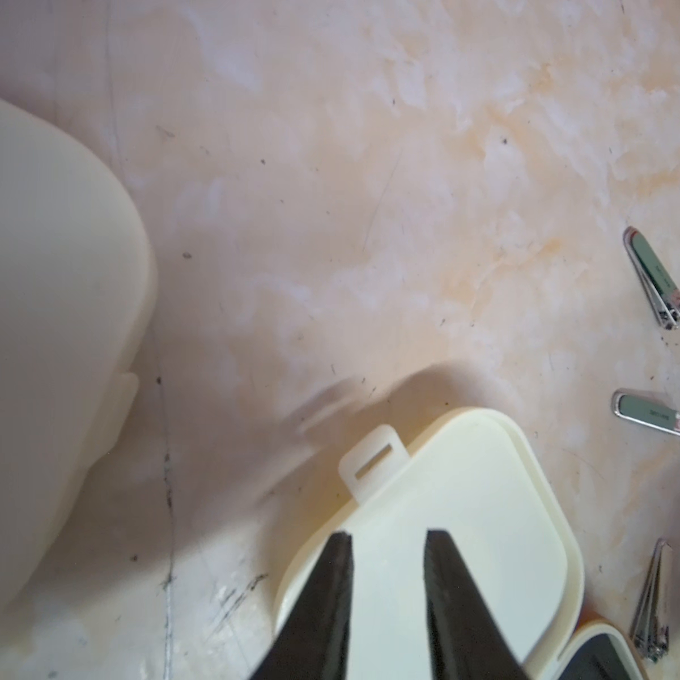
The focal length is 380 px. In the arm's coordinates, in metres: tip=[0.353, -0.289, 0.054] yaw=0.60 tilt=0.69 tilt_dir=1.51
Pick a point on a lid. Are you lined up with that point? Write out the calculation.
Lid: pixel (466, 483)
Spot straight below the gripper: (335, 503)
Gap right in the image ≈ 0.051 m
Gap up in the image ≈ 0.000 m
Image right, in the arm's axes = (cos(yaw), sin(yaw)) = (cos(0.60), sin(0.60)) = (0.825, 0.565)
Image up, in the arm's axes = (-sin(yaw), cos(yaw)) = (-0.565, 0.825)
Move = gap right · image right + gap up · image up = 0.051 · (0.825, 0.565) + 0.000 · (-0.565, 0.825) = (0.042, 0.029) m
Target = tip + move = (0.353, -0.289) + (0.042, 0.029) = (0.395, -0.260) m
Distance to move = √(0.042² + 0.029²) = 0.051 m
Lined up (within 0.02 m)? 0.051 ≥ 0.02, so no
